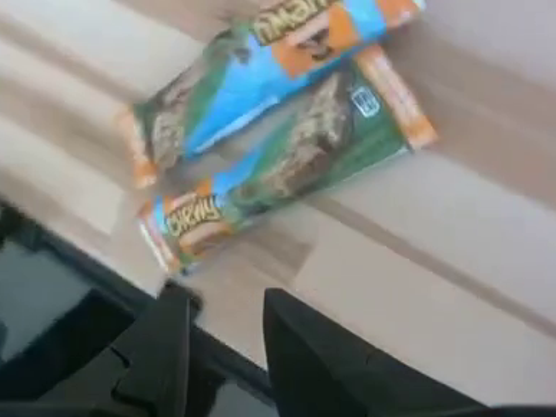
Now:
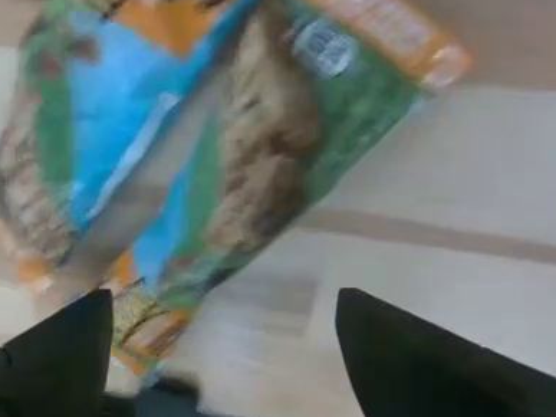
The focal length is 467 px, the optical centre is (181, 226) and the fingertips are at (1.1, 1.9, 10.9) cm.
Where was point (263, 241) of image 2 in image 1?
[293, 196]
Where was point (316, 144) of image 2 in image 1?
[342, 150]
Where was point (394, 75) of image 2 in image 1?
[395, 130]
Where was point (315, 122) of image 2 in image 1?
[347, 137]
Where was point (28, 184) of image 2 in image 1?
[175, 114]
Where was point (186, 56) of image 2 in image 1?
[292, 79]
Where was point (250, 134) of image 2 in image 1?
[310, 131]
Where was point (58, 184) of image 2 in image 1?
[191, 122]
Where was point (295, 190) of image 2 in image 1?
[320, 172]
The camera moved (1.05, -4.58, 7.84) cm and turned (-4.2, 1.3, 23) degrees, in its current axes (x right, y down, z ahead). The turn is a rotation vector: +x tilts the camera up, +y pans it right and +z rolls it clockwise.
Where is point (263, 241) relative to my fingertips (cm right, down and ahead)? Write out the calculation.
Same point in image 1: (293, 196)
Lens distortion: small
Without the rotation = (293, 196) rotated by (4.2, -1.3, -23) degrees = (256, 123)
Disparity in y = 123 - 241 = -118 px
Pixels from centre = 123 - 226 = -103 px
Depth = (focal length · move down - pixels from centre · move ahead) / disparity = (467 · (-4.58) - (-103) · 7.84) / (-118) = (-2138.86 - (-807.52)) / (-118) = -1331.34 / (-118) = 11.3 cm
Right of the camera = (x - centre x) · depth / focal length = (263 - 181) · 11.3 / 467 = 2.0 cm
Down from the camera = (y - centre y) · depth / focal length = (241 - 226) · 11.3 / 467 = 0.4 cm
From the fingertips = (right, down, depth) - fingertips = (2.0, 0.4, 11.3) - (1.1, 1.9, 10.9) = (0.9, -1.5, 0.4) cm
Between the fingers? maybe
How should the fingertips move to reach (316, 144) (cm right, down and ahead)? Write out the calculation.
Same point in image 1: (342, 150)
Lens distortion: small
Without the rotation = (342, 150) rotated by (4.2, -1.3, -23) degrees = (284, 60)
Disparity in y = 60 - 144 = -84 px
Pixels from centre = 60 - 226 = -166 px
Depth = (focal length · move down - pixels from centre · move ahead) / disparity = (467 · (-4.58) - (-166) · 7.84) / (-84) = (-2138.86 - (-1301.44)) / (-84) = -837.42 / (-84) = 10.0 cm
Right of the camera = (x - centre x) · depth / focal length = (316 - 181) · 10.0 / 467 = 2.9 cm
Down from the camera = (y - centre y) · depth / focal length = (144 - 226) · 10.0 / 467 = -1.8 cm
From the fingertips = (right, down, depth) - fingertips = (2.9, -1.8, 10.0) - (1.1, 1.9, 10.9) = (1.8, -3.7, -0.9) cm
Between the fingers? no
